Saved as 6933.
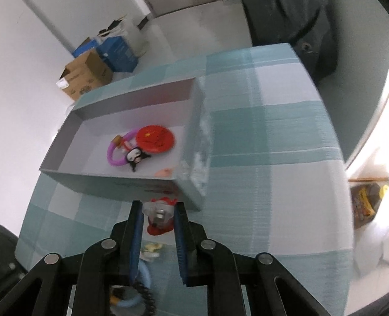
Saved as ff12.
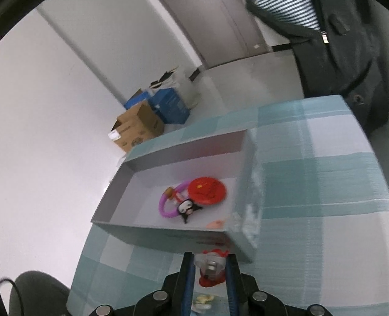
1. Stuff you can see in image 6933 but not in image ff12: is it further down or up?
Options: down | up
down
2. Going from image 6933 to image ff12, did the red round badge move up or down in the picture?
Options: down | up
down
